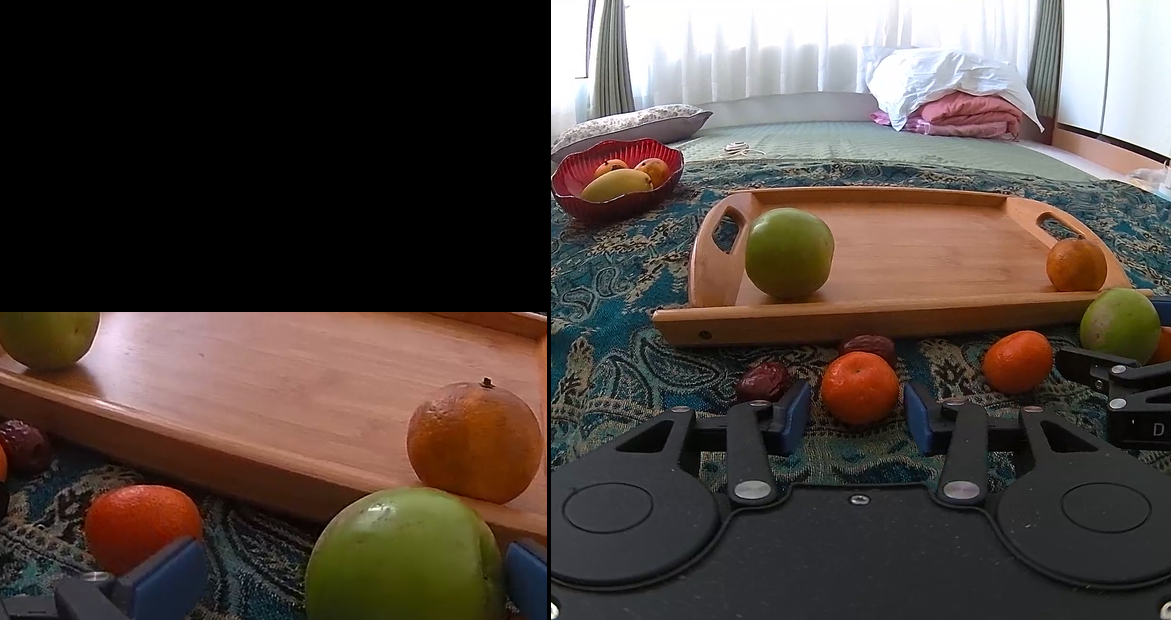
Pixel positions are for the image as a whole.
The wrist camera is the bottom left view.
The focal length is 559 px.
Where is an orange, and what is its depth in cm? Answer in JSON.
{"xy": [474, 441], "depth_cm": 19.0}
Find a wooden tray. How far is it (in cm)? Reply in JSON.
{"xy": [288, 369], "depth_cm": 30.2}
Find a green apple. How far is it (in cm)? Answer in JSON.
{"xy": [45, 315], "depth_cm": 23.8}
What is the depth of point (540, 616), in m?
0.106
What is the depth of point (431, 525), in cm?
12.5
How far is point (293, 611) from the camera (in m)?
0.169
